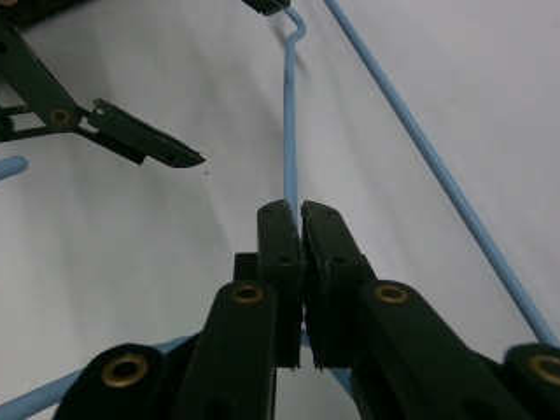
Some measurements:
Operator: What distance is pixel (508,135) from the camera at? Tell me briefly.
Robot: The camera is 6.8 inches from pixel (508,135).
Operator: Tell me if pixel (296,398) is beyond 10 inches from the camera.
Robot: No.
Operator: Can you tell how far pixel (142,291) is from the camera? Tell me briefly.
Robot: Depth: 6.9 inches.
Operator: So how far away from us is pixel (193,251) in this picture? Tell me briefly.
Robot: About 7.0 inches.
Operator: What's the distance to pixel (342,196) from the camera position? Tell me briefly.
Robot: Pixel (342,196) sits about 6.9 inches away.
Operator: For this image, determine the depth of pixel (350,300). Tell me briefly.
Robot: It's roughly 3.0 inches from the lens.
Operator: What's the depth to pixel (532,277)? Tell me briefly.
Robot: Pixel (532,277) sits about 6.0 inches away.
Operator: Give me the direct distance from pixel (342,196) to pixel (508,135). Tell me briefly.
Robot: Around 3.1 inches, point to point.
